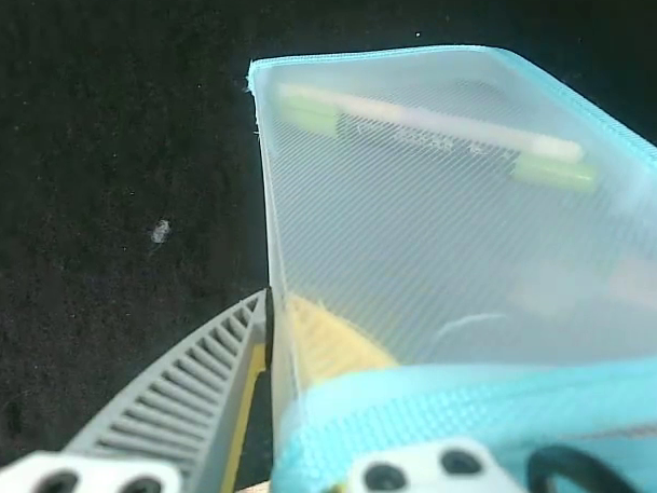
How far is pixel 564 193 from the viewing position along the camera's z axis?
22.6cm

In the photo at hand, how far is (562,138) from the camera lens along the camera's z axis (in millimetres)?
233

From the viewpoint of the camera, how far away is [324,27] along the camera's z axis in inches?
9.17

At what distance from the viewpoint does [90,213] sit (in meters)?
0.241

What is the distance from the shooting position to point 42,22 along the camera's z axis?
22.5 cm

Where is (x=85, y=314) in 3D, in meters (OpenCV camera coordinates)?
(-0.123, 0.034, 0.249)

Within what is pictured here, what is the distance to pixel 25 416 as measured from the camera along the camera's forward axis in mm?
256

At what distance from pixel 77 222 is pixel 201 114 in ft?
0.267

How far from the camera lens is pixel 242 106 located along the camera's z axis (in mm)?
235

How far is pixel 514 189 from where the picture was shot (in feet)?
0.743

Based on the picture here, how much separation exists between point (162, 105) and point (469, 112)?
0.485 feet

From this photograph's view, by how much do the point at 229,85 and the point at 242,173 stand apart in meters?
0.042

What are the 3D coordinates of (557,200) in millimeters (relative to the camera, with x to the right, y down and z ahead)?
(104, -21, 225)

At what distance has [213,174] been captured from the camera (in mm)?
240

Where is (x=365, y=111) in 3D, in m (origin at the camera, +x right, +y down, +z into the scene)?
(0.018, -0.065, 0.235)

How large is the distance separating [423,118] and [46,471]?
0.685ft

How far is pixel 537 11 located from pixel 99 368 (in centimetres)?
28.3

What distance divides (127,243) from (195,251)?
34 mm
